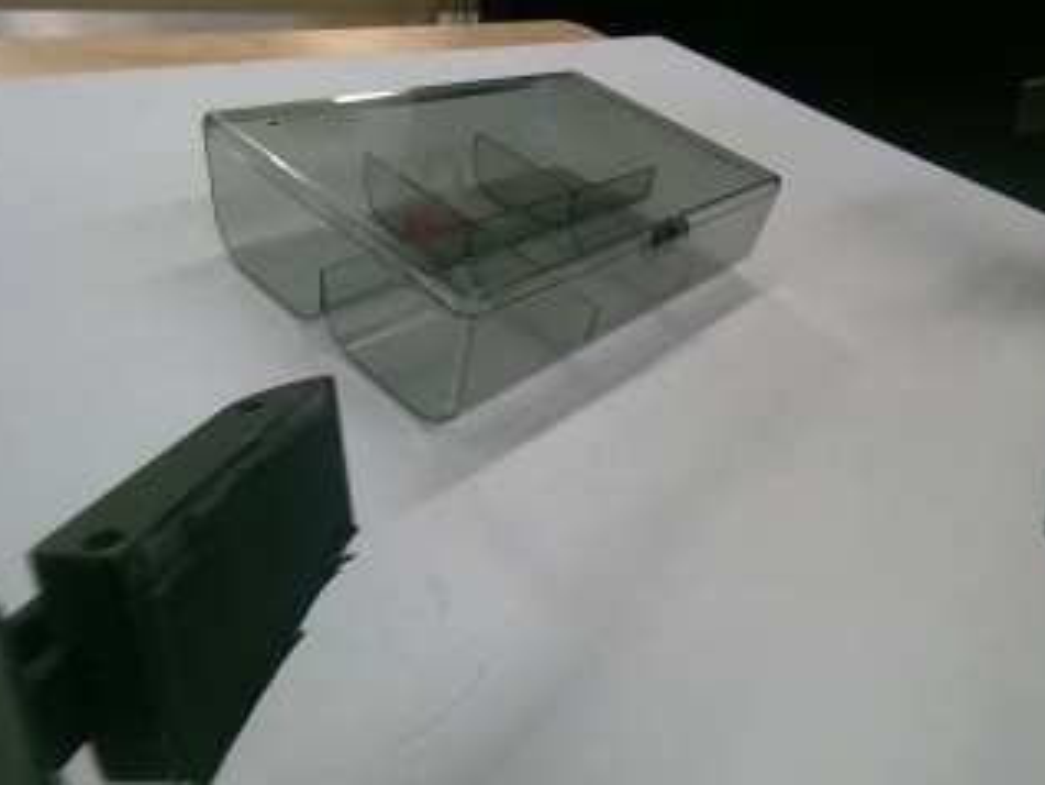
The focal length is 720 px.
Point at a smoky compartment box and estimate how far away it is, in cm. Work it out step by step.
Position in the image: (548, 235)
Edge pixels: (249, 273), (766, 215)
Apparent span = sqrt((766 - 249)**2 + (273 - 215)**2) = 520 px
Actual span ~ 19.9 cm
Distance = focal length * actual span / apparent span = 720 * 19.9 / 520 = 27.6 cm
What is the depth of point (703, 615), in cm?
18.8
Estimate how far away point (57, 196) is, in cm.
25.3
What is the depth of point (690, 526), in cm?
21.0
